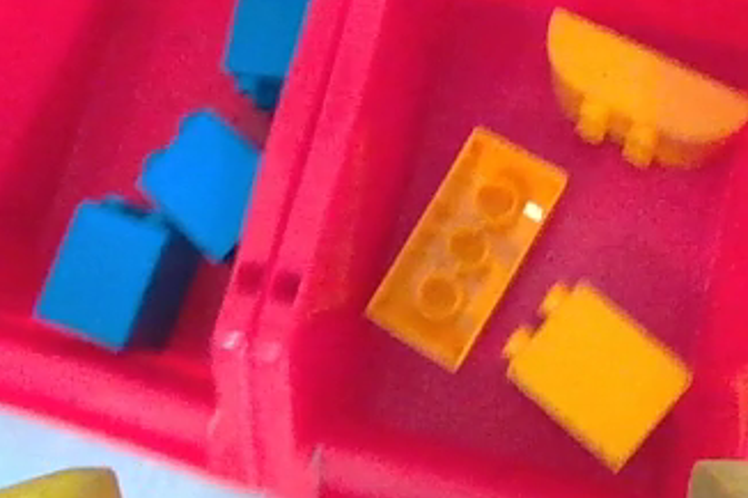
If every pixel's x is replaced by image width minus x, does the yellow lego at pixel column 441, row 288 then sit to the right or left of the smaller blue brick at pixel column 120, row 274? left
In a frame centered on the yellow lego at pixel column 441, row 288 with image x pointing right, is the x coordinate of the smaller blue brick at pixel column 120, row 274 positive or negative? negative
